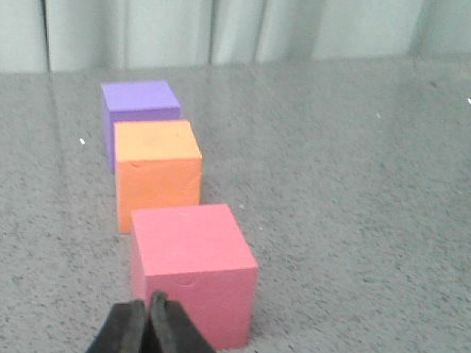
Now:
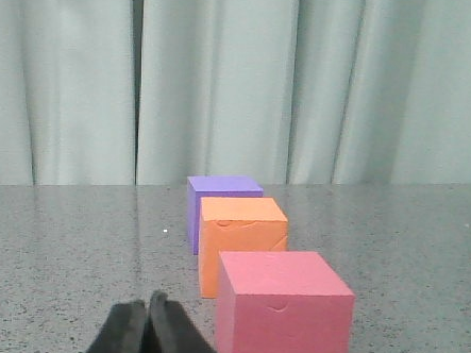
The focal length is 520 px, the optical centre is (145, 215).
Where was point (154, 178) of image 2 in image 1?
[69, 62]
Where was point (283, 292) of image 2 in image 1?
[192, 271]
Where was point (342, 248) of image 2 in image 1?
[259, 155]
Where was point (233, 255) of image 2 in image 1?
[145, 216]
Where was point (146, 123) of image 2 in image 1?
[54, 1]
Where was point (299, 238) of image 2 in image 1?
[218, 145]
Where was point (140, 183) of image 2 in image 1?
[54, 69]
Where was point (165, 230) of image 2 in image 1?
[82, 140]
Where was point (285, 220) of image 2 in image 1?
[199, 156]
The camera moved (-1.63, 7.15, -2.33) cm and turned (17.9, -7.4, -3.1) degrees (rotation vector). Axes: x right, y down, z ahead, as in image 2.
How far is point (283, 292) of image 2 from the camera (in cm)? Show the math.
In image 1: (192, 271)
Lens distortion: small
With the camera's turn undone = (192, 271) rotated by (-17.9, 7.4, 3.1) degrees = (261, 455)
Parallax in y = 455 - 292 = 163 px
Pixels from centre = 455 - 215 = 240 px
Depth = (focal length × move down - pixels from centre × move ahead) / parallax = (520 × 7.15 - 240 × (-2.33)) / 163 = (3718 - (-559.2)) / 163 = 4277.2 / 163 = 26.2 cm
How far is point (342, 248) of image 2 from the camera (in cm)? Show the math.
In image 1: (259, 155)
Lens distortion: small
With the camera's turn undone = (259, 155) rotated by (-17.9, 7.4, 3.1) degrees = (333, 329)
Parallax in y = 329 - 248 = 81 px
Pixels from centre = 329 - 215 = 114 px
Depth = (focal length × move down - pixels from centre × move ahead) / parallax = (520 × 7.15 - 114 × (-2.33)) / 81 = (3718 - (-265.62)) / 81 = 3983.62 / 81 = 49.2 cm
